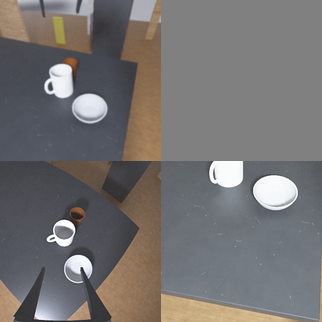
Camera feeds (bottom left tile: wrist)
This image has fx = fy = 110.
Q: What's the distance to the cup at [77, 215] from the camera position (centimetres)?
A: Approximately 56.7 cm
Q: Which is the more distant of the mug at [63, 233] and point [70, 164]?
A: Point [70, 164]
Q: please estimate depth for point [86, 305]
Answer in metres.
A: Approximately 1.337 m
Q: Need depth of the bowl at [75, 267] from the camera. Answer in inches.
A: Approximately 20.5 in
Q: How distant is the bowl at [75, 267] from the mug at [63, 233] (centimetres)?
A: Approximately 17.3 cm
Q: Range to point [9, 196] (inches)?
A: Approximately 22.3 in
